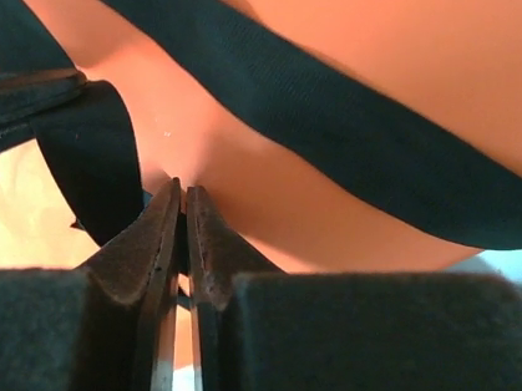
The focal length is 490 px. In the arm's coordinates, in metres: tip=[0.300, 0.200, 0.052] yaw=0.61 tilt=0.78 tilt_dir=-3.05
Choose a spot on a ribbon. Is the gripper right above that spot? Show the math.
Ribbon: at (310, 95)
Spot straight below the gripper: (191, 186)
Gap right in the image ≈ 0.035 m
Gap up in the image ≈ 0.044 m
Image right, in the arm's axes = (cos(yaw), sin(yaw)) = (cos(0.61), sin(0.61)) = (0.820, 0.573)
Image up, in the arm's axes = (-sin(yaw), cos(yaw)) = (-0.573, 0.820)
Move = gap right · image right + gap up · image up = 0.035 · (0.820, 0.573) + 0.044 · (-0.573, 0.820) = (0.003, 0.056) m
Goal = tip + move = (0.300, 0.200) + (0.003, 0.056) = (0.303, 0.256) m
Length of the move = √(0.003² + 0.056²) = 0.056 m
Lined up (within 0.02 m)? 0.056 ≥ 0.02, so no
